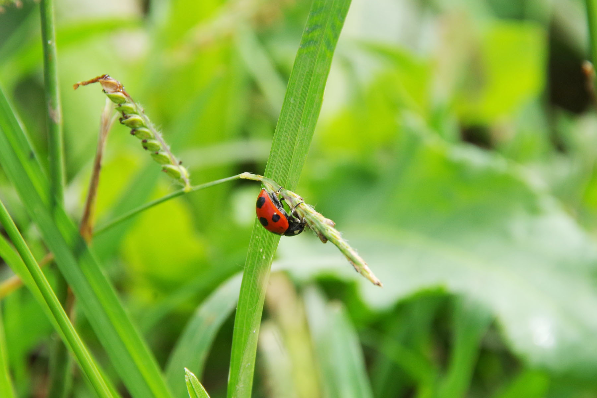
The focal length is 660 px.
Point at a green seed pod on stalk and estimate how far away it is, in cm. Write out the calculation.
Pixel: (317, 225)
Edge pixels: (243, 172), (381, 282)
Apparent size = sqrt((381 - 243)**2 + (282 - 172)**2) = 176 px
Real size ~ 2.0 cm
Depth = focal length * real size / apparent size = 660 * 2.0 / 176 = 7.5 cm
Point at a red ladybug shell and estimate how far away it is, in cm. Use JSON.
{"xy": [271, 213], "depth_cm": 8.3}
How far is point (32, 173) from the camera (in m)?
0.083
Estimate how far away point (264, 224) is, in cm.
8.3
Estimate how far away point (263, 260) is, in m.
0.080
